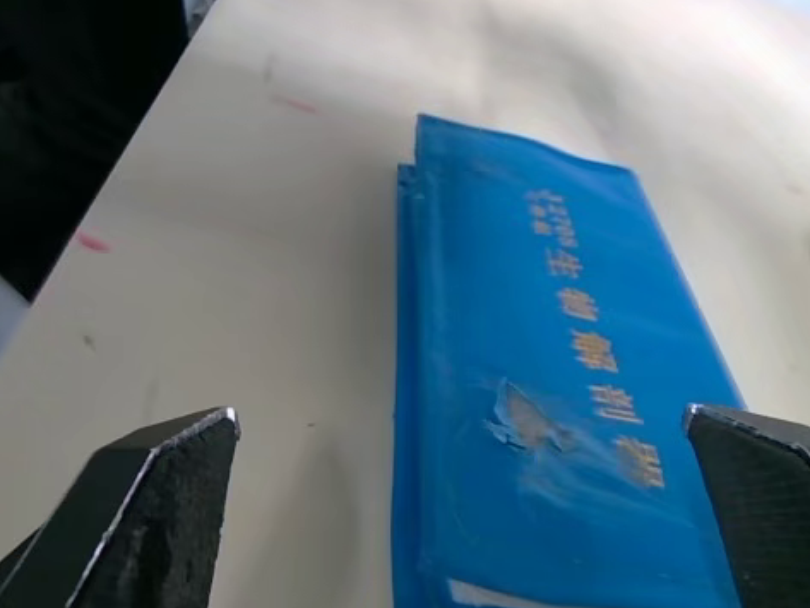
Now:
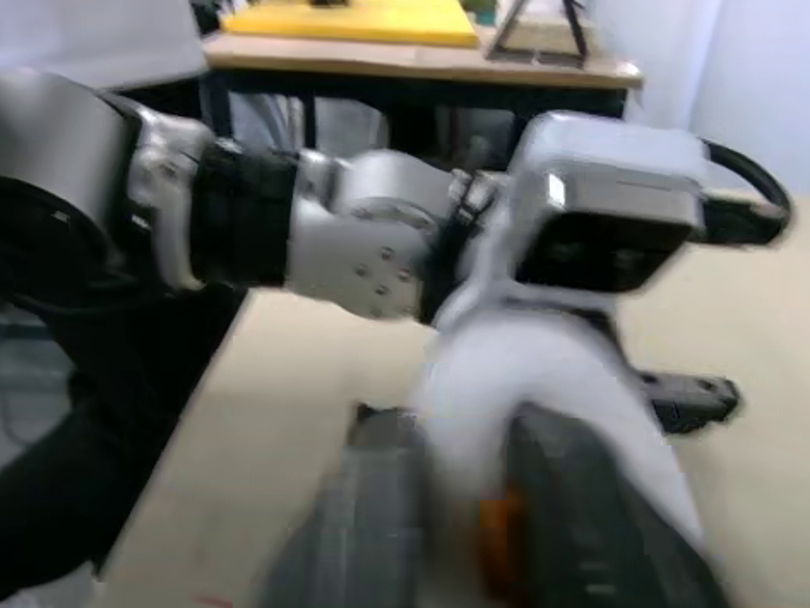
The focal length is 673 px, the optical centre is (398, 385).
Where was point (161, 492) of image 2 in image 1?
[207, 31]
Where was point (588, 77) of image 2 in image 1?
out of view
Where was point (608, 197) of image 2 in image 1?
out of view
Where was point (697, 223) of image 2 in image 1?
out of view
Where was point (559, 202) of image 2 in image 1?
out of view
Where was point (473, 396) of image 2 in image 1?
out of view
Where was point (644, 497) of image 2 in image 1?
on the gripper
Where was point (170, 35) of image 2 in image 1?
out of view
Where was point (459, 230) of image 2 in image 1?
out of view
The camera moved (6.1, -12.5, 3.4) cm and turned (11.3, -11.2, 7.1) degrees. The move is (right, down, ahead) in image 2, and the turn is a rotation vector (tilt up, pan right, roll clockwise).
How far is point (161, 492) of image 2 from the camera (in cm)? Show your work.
Match in image 1: (207, 31)
Lens distortion: small
With the camera's turn undone = (207, 31) rotated by (-11.3, 11.2, -7.1) degrees = (323, 211)
Shift in y = 211 - 492 = -281 px
Pixels from centre = 211 - 385 = -174 px
Depth = (focal length * move down - pixels from centre * move ahead) / shift = (673 * (-12.5) - (-174) * 3.4) / (-281) = (-8412.5 - (-591.6)) / (-281) = -7820.9 / (-281) = 27.8 cm
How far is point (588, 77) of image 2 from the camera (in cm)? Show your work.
Match in image 1: out of view, so can't triangulate
Depth by eye: about 119.8 cm
